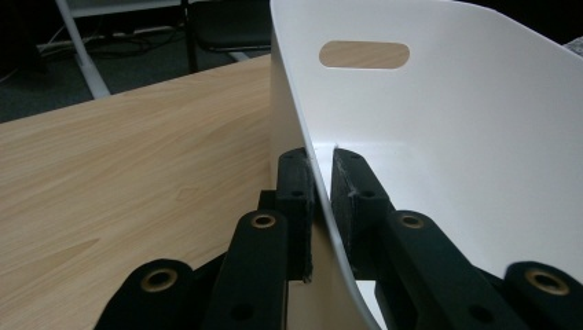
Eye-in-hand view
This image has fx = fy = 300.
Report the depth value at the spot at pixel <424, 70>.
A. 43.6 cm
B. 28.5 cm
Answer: B. 28.5 cm
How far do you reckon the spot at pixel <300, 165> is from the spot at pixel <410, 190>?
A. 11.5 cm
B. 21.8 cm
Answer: B. 21.8 cm
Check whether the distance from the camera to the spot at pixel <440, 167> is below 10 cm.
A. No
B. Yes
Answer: A. No
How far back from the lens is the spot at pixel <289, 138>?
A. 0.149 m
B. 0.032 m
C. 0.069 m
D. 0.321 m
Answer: A. 0.149 m
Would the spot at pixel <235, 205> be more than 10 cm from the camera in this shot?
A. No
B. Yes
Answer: B. Yes
